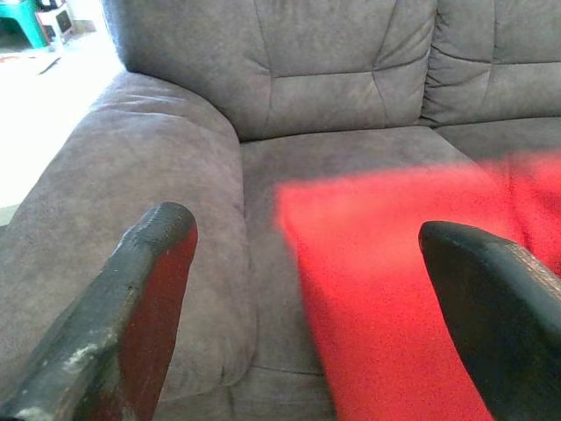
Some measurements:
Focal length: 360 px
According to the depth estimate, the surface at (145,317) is six centimetres from the camera.
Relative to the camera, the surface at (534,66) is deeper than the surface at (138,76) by thirteen centimetres.
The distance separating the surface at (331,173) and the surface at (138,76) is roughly forty-two centimetres.
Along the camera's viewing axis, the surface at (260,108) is seventy-five centimetres out.
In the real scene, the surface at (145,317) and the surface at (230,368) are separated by thirty-four centimetres, point to point.
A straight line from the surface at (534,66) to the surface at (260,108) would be sixty-five centimetres long.
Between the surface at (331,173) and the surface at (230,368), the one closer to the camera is the surface at (230,368).
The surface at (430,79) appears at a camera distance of eighty-three centimetres.
